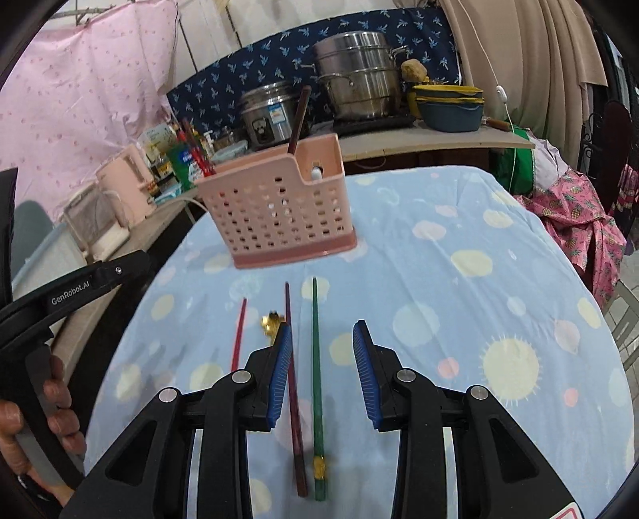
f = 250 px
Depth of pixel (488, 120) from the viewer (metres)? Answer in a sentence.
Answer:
Along the camera's viewing axis, pixel (488, 120) is 0.608 m out.
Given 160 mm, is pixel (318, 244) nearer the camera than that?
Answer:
No
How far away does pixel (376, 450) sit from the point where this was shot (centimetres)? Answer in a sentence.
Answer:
From the viewpoint of this photo, pixel (376, 450) is 14.7 cm away.
